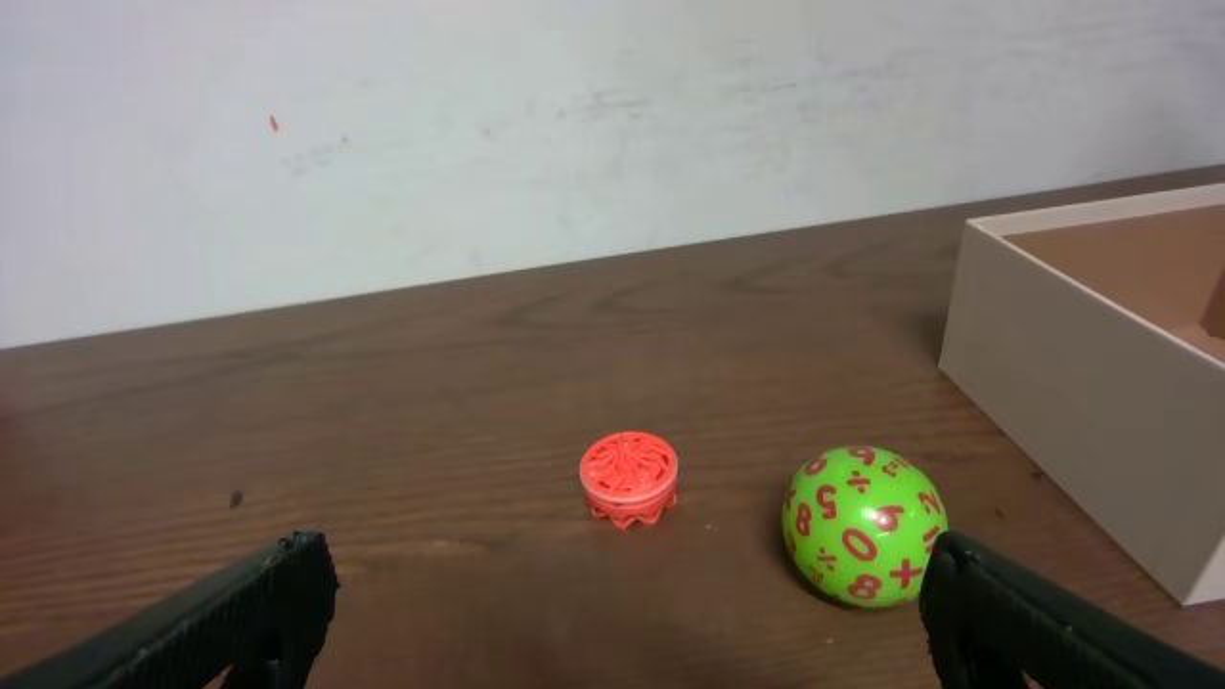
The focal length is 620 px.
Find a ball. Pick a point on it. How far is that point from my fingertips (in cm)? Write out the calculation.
Where the fingertips would meet: pixel (611, 565), depth ≈ 9.5 cm
Ball: pixel (866, 519), depth ≈ 23.5 cm
Forward = object depth - fingertip depth = 23.5 - 9.5 = 14.0 cm
Right of the fingertips ≈ 9.5 cm
Down from the fingertips ≈ 3.2 cm
Distance = sqrt(forward^2 + right^2 + down^2) = sqrt(14.0^2 + 9.5^2 + 3.2^2) = 17.2 cm
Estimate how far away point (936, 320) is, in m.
0.45
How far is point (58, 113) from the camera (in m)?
0.49
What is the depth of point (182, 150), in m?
0.52
